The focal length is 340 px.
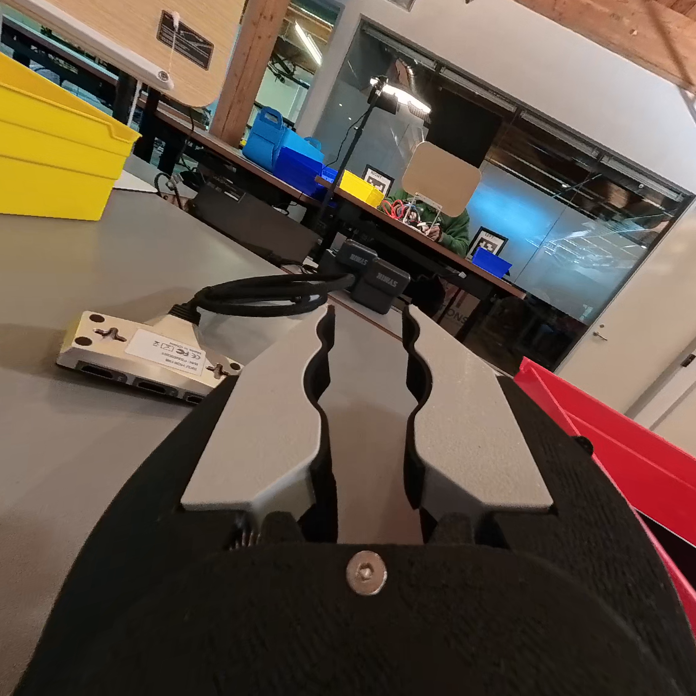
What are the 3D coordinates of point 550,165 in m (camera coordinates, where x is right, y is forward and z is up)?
(2.069, 3.263, 1.863)

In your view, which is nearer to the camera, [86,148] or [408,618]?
[408,618]

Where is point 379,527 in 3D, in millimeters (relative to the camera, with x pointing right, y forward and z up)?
(19, 202, -105)

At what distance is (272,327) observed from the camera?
0.361m

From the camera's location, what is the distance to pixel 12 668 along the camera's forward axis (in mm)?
103

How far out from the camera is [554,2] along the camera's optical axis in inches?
109.95

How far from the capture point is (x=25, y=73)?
1.175 feet

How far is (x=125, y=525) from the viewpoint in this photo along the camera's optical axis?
0.064 metres

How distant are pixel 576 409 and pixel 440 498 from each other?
320 mm

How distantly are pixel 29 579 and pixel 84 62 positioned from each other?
2.753m

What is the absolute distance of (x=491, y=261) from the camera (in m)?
1.864

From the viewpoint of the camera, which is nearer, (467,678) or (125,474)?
(467,678)

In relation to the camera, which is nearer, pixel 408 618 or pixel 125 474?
pixel 408 618

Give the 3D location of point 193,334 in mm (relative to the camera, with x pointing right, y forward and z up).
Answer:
(-104, 239, 10)

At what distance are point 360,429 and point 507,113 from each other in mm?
4175

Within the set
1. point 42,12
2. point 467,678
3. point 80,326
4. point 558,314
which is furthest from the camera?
point 558,314

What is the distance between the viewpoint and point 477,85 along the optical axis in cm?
325.7

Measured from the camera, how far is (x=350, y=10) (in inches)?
129.79

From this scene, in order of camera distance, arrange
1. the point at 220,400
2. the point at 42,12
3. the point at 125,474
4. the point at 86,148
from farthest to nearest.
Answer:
the point at 42,12
the point at 86,148
the point at 125,474
the point at 220,400

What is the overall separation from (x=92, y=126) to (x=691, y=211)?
4610 millimetres

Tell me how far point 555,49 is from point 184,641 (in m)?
4.483

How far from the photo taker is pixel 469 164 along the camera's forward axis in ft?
4.889

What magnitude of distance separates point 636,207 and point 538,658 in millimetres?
4477
